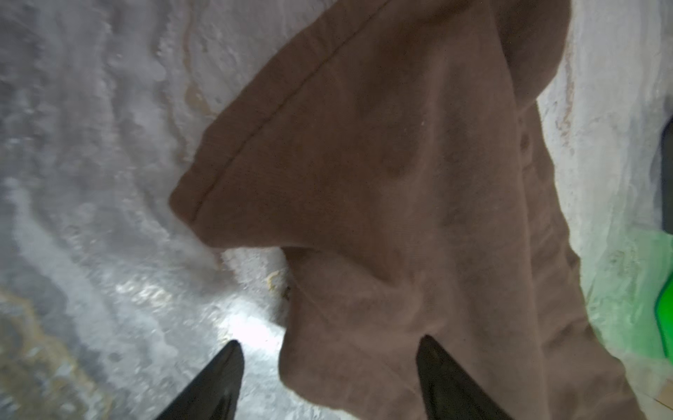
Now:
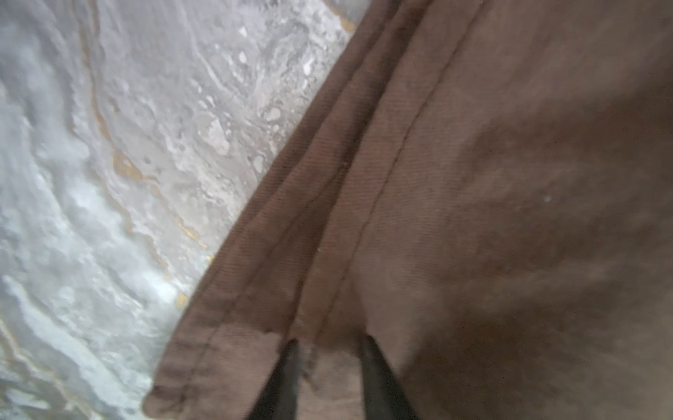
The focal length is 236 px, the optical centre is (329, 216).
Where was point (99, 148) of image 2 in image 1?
[177, 76]
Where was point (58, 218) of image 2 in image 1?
[107, 129]
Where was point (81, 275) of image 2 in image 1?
[111, 192]
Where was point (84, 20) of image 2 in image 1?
out of view
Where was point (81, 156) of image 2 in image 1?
[155, 77]
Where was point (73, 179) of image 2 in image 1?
[138, 95]
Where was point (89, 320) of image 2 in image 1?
[102, 244]
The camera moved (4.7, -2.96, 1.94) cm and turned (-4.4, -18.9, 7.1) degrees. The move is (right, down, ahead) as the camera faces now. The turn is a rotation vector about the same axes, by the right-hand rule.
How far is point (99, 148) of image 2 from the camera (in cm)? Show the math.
Same point in image 1: (177, 76)
Lens distortion: small, but non-square pixels can throw off triangulation
Depth by eye ≈ 8.2 cm
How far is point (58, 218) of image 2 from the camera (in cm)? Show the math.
Same point in image 1: (107, 129)
Lens distortion: small
Corrected for the turn = (107, 129) rotated by (4.4, 18.9, -7.1) degrees = (211, 147)
Parallax in x = 211 − 58 = 153 px
Pixels from centre = 211 − 329 = -118 px
Depth = (focal length × move right − pixels from centre × move ahead) / parallax = (236 × 4.7 − (-118) × 1.94) / 153 = (1109.2 − (-228.92)) / 153 = 1338.12 / 153 = 8.7 cm
